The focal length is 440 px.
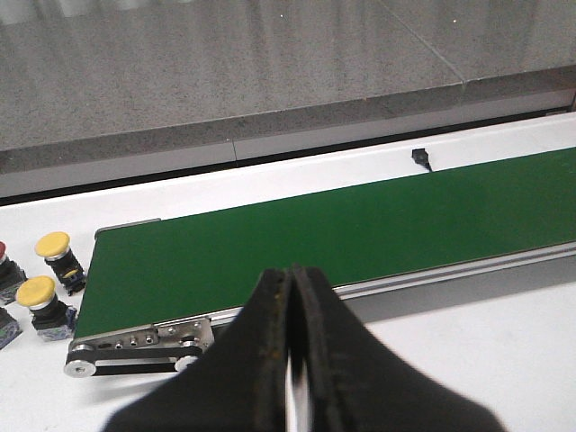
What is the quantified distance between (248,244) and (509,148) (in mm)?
463

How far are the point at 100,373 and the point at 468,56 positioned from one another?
2.337ft

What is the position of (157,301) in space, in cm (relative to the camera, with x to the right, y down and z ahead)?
(-13.3, 10.7, 44.7)

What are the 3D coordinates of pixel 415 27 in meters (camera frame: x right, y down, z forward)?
(0.251, -0.334, 0.879)

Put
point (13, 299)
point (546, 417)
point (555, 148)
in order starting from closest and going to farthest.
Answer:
point (546, 417)
point (13, 299)
point (555, 148)

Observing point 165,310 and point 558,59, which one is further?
point 558,59

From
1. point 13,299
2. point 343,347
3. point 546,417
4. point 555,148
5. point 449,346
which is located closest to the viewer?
point 343,347

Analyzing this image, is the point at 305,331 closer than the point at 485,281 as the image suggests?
Yes

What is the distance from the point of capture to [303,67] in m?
0.778

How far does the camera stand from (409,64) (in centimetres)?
75.0

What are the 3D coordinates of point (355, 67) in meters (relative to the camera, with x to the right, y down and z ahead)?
(0.114, -0.222, 0.761)

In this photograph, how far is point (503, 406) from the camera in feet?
1.335

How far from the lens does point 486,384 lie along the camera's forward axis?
0.423m

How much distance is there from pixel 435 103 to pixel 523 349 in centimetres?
39.6

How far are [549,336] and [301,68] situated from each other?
1.780ft

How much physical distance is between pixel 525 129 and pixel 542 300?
14.06 inches

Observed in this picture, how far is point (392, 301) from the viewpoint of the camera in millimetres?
505

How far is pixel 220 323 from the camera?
439 millimetres

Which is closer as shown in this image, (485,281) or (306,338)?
(306,338)

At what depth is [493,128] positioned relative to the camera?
29.44 inches

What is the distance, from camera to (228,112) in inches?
26.48

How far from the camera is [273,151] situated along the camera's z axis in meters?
0.727

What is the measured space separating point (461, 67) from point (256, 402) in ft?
2.498
